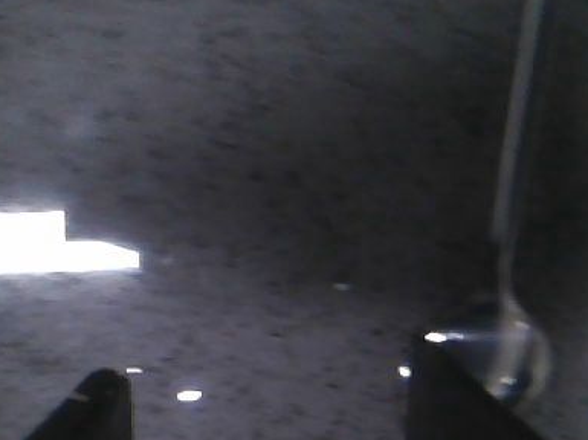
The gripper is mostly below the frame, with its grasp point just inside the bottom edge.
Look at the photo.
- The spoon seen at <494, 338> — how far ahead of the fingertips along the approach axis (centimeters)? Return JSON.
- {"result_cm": 6.9}
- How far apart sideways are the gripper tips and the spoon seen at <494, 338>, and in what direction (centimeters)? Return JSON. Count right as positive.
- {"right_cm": 5.5}
